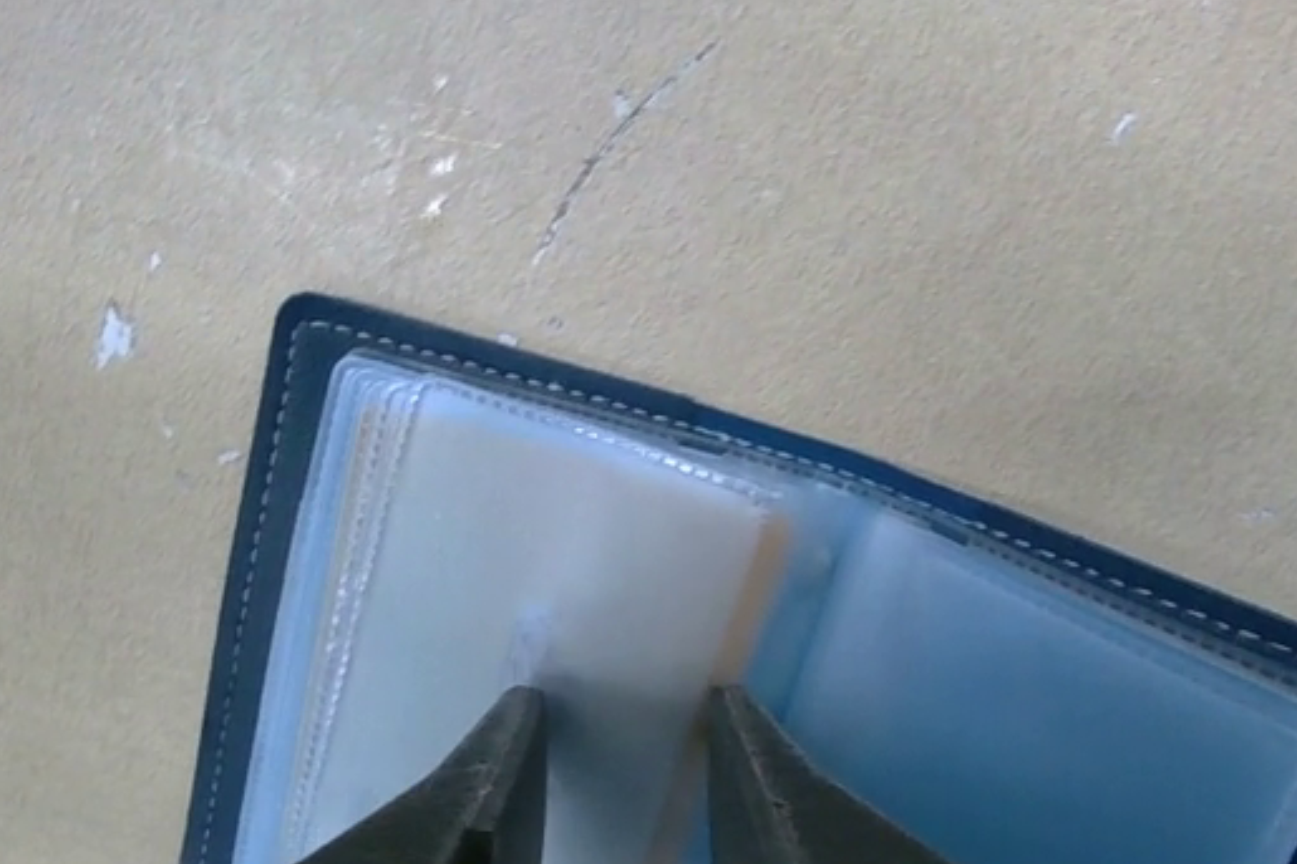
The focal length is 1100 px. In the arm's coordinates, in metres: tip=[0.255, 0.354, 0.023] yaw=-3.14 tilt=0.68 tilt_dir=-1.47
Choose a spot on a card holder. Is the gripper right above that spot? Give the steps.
Card holder: at (525, 522)
Going straight down, the gripper lands at: (629, 696)
Offset right in the picture ≈ -0.014 m
Offset up in the picture ≈ 0.024 m
Picture right, in the arm's axes = (cos(yaw), sin(yaw)) = (cos(-3.14), sin(-3.14)) = (-1.000, -0.002)
Picture up, in the arm's axes = (-sin(yaw), cos(yaw)) = (0.002, -1.000)
Move = offset right × picture right + offset up × picture up = -0.014 × (-1.000, -0.002) + 0.024 × (0.002, -1.000) = (0.014, -0.024) m
Goal = tip + move = (0.255, 0.354) + (0.014, -0.024) = (0.269, 0.330) m
Distance to move = √(0.014² + (-0.024)²) = 0.028 m
Lined up (within 0.02 m)? 0.028 ≥ 0.02, so no
